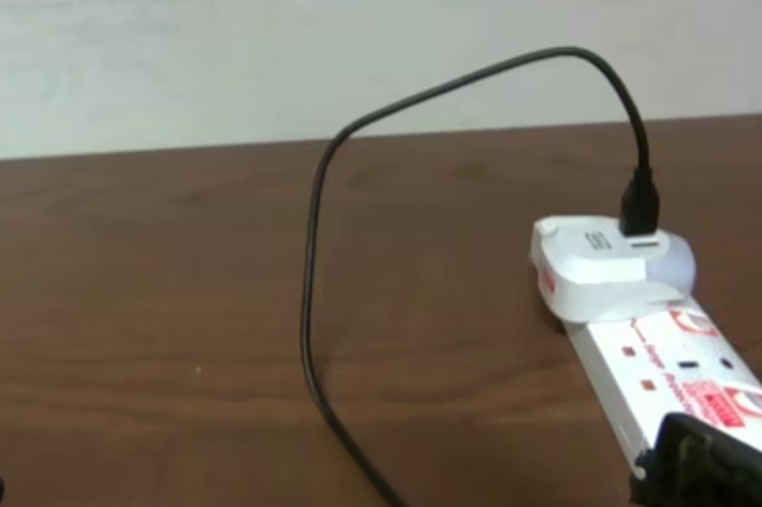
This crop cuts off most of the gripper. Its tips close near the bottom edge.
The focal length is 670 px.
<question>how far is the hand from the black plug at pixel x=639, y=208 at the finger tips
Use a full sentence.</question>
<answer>Measured at the fingertips, my distance to the black plug at pixel x=639, y=208 is 29.0 cm.</answer>
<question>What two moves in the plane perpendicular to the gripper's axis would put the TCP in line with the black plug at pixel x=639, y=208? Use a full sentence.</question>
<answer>To center the black plug at pixel x=639, y=208 on the tool axis, the gripper moves 16.6 cm to the right and 4.9 cm down.</answer>
